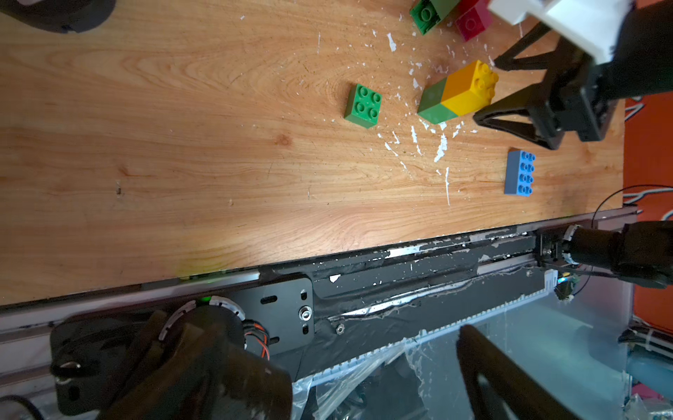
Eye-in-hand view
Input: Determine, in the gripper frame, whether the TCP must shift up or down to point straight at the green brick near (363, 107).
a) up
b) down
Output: a
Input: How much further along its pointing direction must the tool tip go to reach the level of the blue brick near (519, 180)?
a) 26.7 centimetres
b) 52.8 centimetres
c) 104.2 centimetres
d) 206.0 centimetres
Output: a
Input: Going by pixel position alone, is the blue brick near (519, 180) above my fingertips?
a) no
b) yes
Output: b
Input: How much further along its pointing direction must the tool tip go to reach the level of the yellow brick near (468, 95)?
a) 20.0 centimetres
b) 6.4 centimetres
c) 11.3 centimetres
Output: a
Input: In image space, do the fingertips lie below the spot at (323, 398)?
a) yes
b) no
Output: b
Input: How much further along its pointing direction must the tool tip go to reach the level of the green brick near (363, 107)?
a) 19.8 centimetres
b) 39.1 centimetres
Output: a
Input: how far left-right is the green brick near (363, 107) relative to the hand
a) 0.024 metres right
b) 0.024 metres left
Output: a
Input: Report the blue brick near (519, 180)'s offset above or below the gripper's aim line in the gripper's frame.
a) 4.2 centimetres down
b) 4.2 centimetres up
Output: a
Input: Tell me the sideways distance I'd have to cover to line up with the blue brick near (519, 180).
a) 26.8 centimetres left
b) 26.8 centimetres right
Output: b
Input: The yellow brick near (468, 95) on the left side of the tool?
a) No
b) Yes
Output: a
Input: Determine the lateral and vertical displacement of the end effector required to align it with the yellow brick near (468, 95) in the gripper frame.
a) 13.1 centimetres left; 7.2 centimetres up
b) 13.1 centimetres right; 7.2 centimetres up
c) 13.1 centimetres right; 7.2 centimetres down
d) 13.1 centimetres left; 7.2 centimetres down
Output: b
